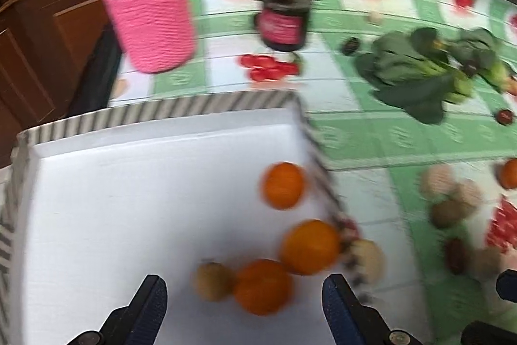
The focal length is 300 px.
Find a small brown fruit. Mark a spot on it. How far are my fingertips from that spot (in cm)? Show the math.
Where the fingertips would meet: at (243, 279), depth: about 13.1 cm
Small brown fruit: at (213, 281), depth: about 16.0 cm
Ahead = object depth - fingertip depth = 16.0 - 13.1 = 2.9 cm
Right of the fingertips: about -1.7 cm
Down from the fingertips: about 0.9 cm
Distance = sqrt(ahead^2 + right^2 + down^2) = sqrt(2.9^2 + (-1.7)^2 + 0.9^2) = 3.5 cm
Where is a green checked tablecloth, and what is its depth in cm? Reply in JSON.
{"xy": [379, 136], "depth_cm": 23.5}
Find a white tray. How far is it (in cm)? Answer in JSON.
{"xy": [162, 146], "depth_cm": 22.2}
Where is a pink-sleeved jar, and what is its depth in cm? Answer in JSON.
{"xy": [150, 1], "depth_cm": 20.4}
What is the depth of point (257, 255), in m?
0.187
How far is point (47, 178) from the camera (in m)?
0.205
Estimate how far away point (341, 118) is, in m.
0.245
